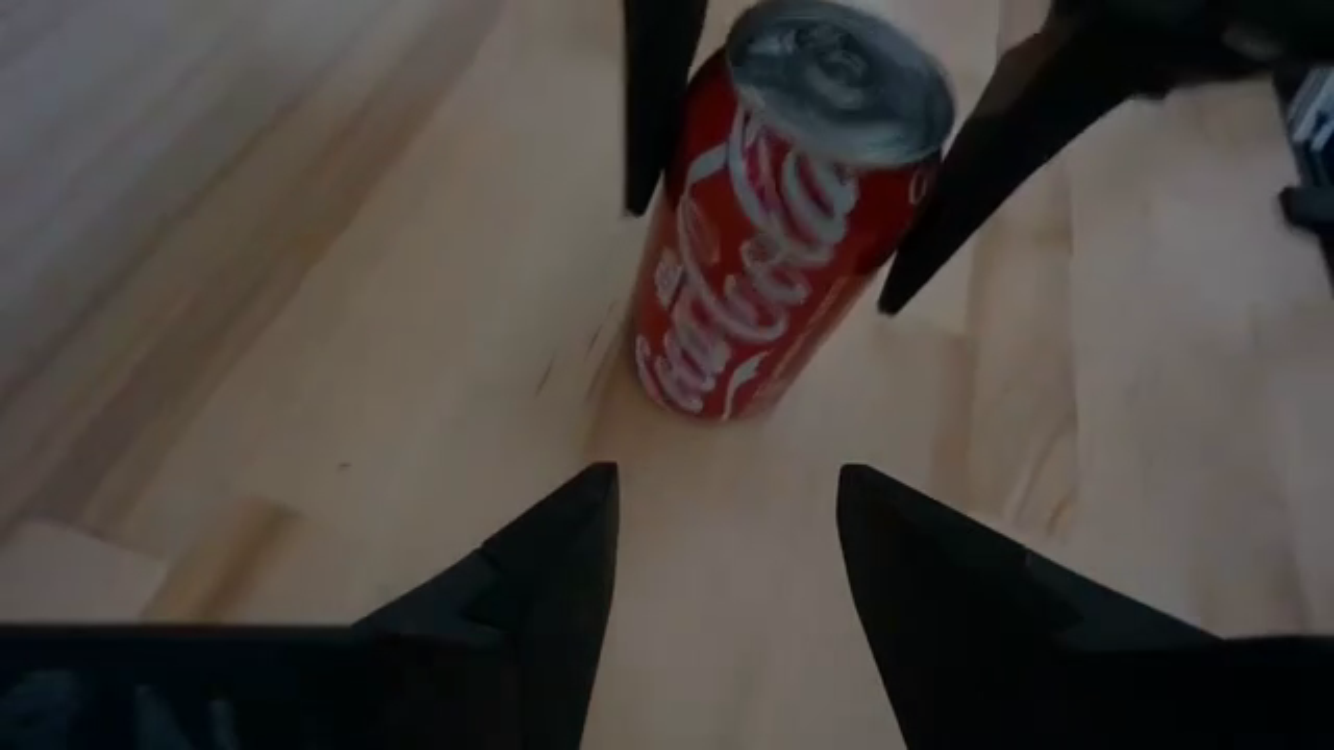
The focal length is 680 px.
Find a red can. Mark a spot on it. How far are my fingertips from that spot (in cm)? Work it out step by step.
Where the fingertips would meet: pixel (734, 499), depth ≈ 11.0 cm
Red can: pixel (818, 126), depth ≈ 13.9 cm
Ahead = object depth - fingertip depth = 13.9 - 11.0 = 2.9 cm
Right of the fingertips ≈ 2.0 cm
Down from the fingertips ≈ -7.2 cm
Total distance = √(ahead² + right² + down²) = √(2.9² + 2.0² + (-7.2)²) = 8.0 cm
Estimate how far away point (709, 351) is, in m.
0.19
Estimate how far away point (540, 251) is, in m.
0.26
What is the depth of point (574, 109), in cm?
30.2
